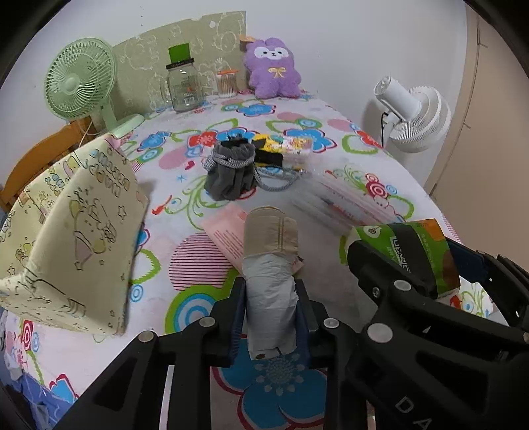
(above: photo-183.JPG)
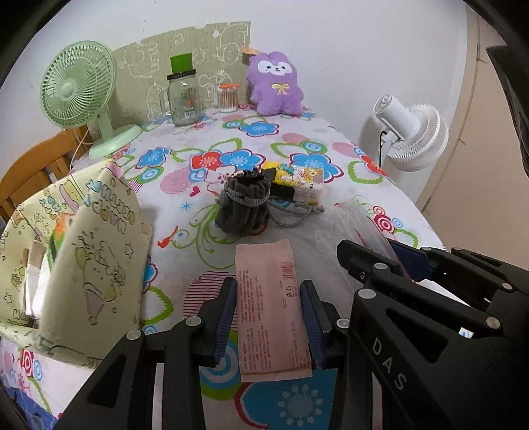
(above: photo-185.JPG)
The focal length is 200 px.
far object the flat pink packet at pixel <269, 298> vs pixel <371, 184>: Pixel <371, 184>.
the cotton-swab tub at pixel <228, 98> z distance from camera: 44.6 centimeters.
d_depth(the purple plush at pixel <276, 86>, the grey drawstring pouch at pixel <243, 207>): 23.4 centimeters.
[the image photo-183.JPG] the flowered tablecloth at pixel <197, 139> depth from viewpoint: 30.0 centimeters.
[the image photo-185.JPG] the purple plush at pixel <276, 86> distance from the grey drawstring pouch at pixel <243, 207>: 40.9 centimeters.
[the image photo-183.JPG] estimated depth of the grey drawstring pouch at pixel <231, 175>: 17.7 centimeters.
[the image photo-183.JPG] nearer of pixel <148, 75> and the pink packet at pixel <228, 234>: The pink packet at pixel <228, 234>.
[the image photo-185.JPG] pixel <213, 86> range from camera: 47.4 centimeters.
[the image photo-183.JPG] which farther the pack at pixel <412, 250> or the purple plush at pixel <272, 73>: The purple plush.
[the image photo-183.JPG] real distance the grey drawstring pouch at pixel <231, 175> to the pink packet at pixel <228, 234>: 5.5 centimeters.
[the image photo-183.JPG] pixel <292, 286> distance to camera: 10.3 centimeters.
